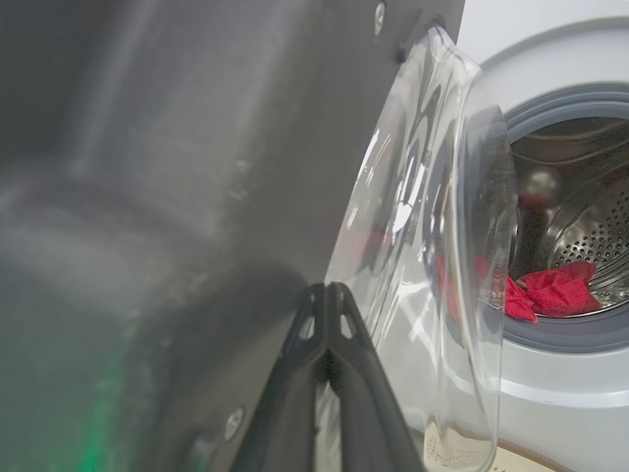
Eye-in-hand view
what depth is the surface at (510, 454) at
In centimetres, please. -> 51.7 centimetres from the camera.
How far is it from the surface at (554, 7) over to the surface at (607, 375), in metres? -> About 0.467 metres.
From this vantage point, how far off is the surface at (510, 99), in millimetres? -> The surface at (510, 99) sits about 407 millimetres away.
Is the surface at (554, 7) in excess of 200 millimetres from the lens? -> Yes.
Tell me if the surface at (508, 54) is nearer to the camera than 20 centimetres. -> No.
